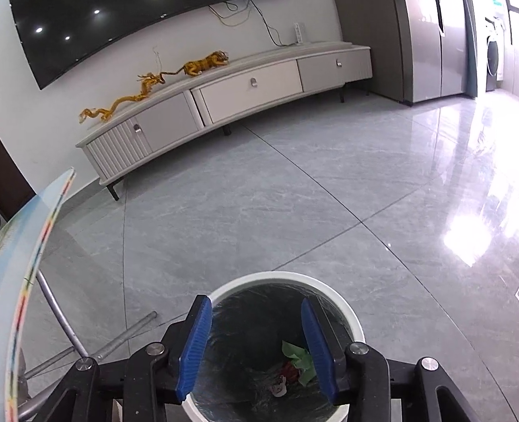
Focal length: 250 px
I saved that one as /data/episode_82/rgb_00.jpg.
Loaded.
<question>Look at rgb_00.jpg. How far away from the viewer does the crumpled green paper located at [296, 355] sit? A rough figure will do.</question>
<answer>40cm</answer>
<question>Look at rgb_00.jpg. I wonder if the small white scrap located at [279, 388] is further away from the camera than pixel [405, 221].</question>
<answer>no</answer>
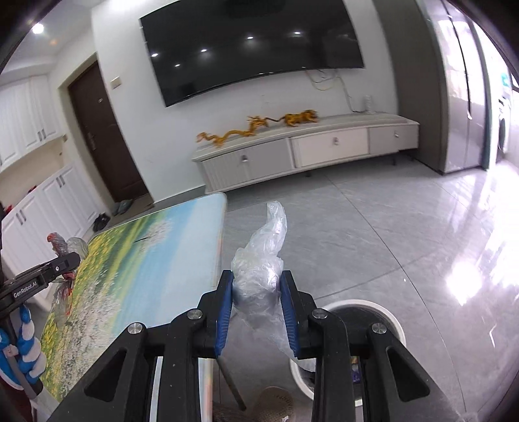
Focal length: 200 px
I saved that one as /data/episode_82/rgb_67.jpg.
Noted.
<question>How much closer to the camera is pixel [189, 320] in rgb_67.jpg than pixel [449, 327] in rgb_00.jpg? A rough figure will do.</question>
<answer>35cm</answer>
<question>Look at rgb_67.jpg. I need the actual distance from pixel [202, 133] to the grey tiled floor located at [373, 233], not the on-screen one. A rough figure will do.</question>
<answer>135cm</answer>
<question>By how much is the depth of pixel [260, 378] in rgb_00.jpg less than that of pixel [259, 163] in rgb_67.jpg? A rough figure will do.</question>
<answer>85cm</answer>
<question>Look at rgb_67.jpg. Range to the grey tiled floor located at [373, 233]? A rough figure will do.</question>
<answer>87cm</answer>
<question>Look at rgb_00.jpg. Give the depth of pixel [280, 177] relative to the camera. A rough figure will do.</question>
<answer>98cm</answer>
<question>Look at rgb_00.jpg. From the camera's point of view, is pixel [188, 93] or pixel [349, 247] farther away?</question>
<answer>pixel [188, 93]</answer>
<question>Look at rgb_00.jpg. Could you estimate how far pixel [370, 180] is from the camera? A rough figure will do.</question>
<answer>86cm</answer>
